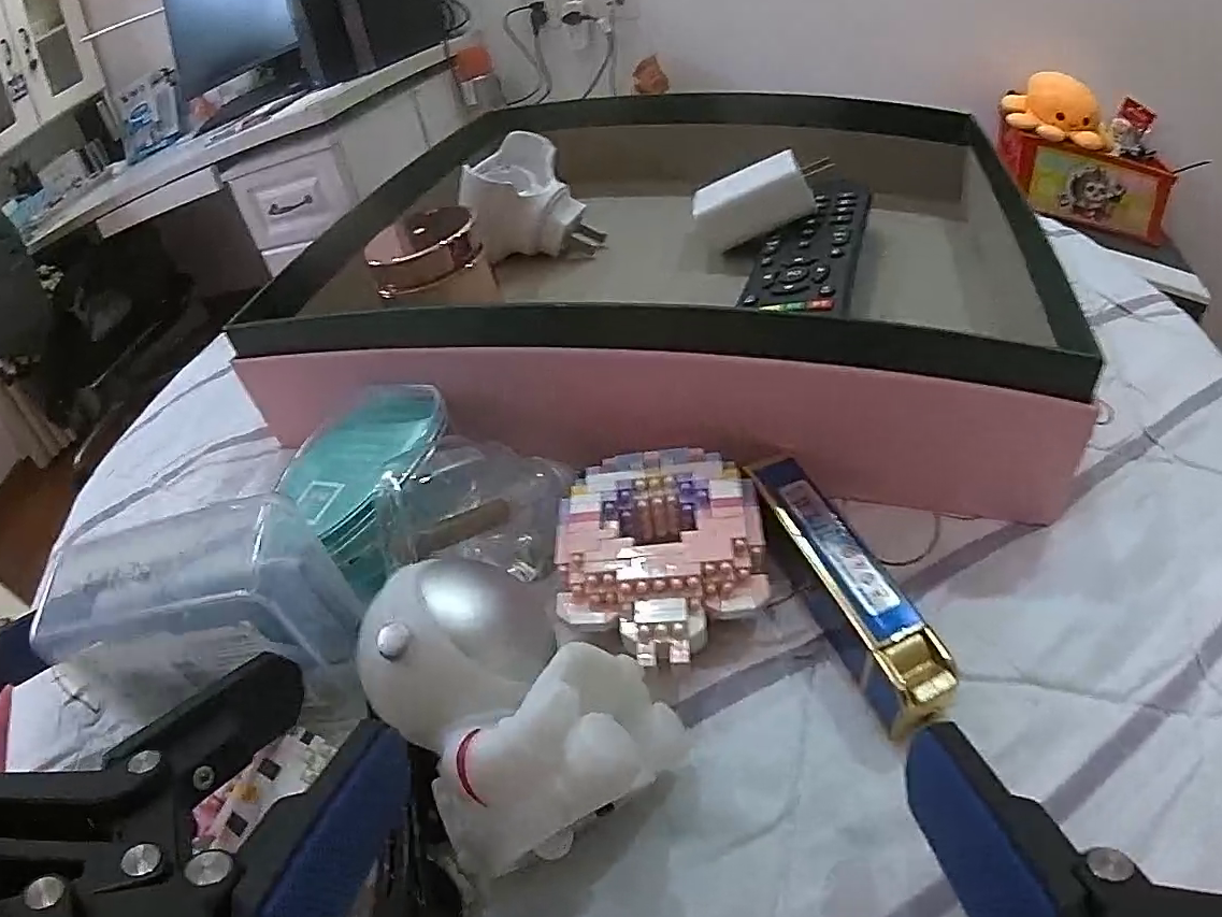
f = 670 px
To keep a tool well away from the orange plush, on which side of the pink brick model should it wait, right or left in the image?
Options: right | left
left
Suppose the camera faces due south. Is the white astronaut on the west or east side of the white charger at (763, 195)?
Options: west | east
east
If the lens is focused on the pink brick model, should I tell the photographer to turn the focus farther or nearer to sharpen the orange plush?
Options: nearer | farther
farther
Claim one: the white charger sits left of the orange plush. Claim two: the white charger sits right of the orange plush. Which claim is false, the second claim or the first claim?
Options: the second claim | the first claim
the second claim
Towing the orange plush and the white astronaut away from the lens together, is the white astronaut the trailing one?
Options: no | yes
yes
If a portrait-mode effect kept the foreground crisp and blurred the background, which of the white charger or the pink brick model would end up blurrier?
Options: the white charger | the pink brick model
the white charger
